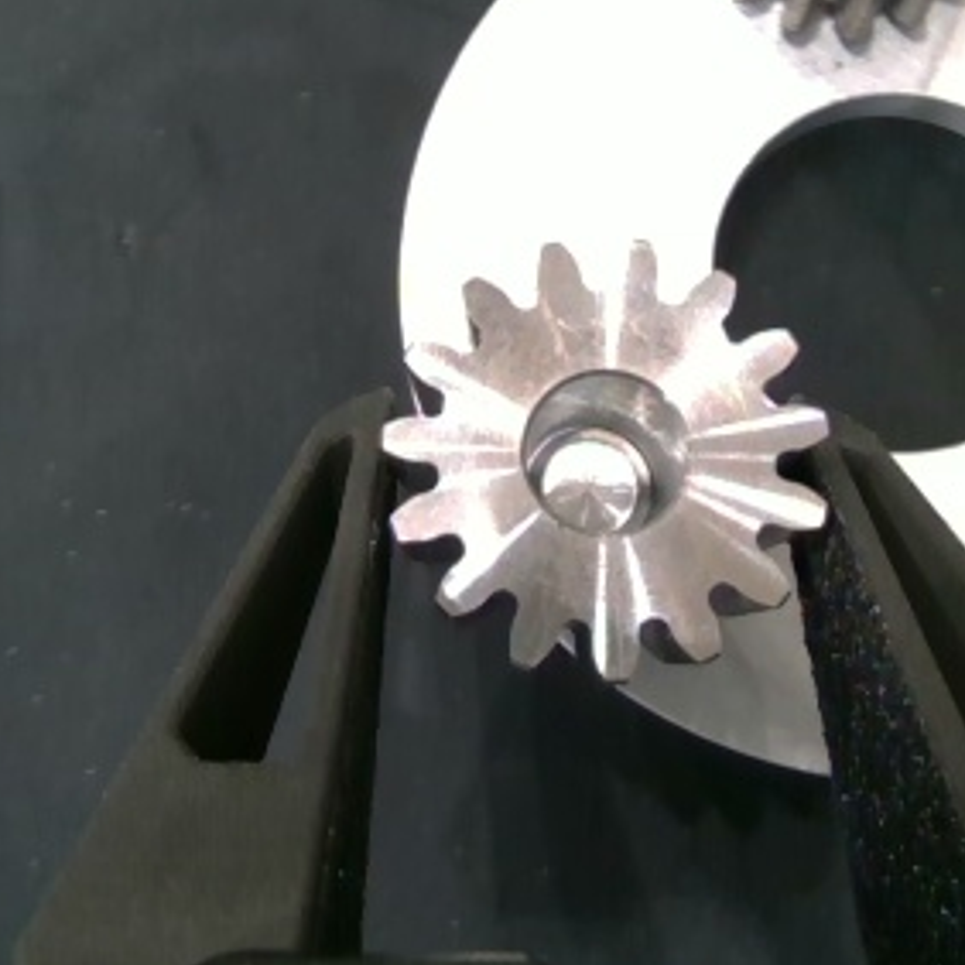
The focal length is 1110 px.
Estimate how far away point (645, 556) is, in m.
0.101
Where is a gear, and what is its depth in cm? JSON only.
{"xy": [610, 432], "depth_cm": 10.2}
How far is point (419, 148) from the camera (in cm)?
16.8
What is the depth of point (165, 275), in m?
0.168
